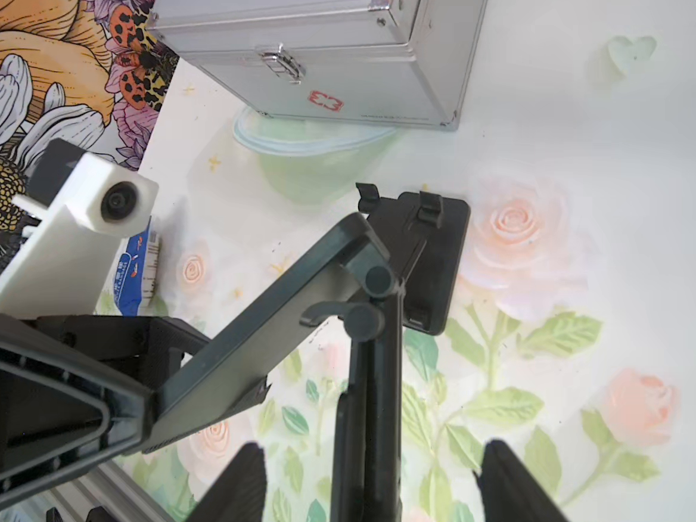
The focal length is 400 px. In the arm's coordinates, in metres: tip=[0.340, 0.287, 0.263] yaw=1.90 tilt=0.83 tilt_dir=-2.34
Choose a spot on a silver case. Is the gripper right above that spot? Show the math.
Silver case: pixel (396, 78)
Going straight down, the gripper lands at: (520, 376)
Error right in the picture ≈ -0.065 m
Error up in the picture ≈ 0.212 m
Picture right, in the arm's axes = (cos(yaw), sin(yaw)) = (cos(1.90), sin(1.90)) = (-0.323, 0.946)
Picture up, in the arm's axes = (-sin(yaw), cos(yaw)) = (-0.946, -0.323)
Move = error right * picture right + error up * picture up = -0.065 * (-0.323, 0.946) + 0.212 * (-0.946, -0.323) = (-0.180, -0.130) m
Target = tip + move = (0.340, 0.287) + (-0.180, -0.130) = (0.160, 0.157) m
Length of the move = sqrt((-0.180)^2 + (-0.130)^2) = 0.222 m
Lined up (within 0.02 m)? 0.222 >= 0.02, so no
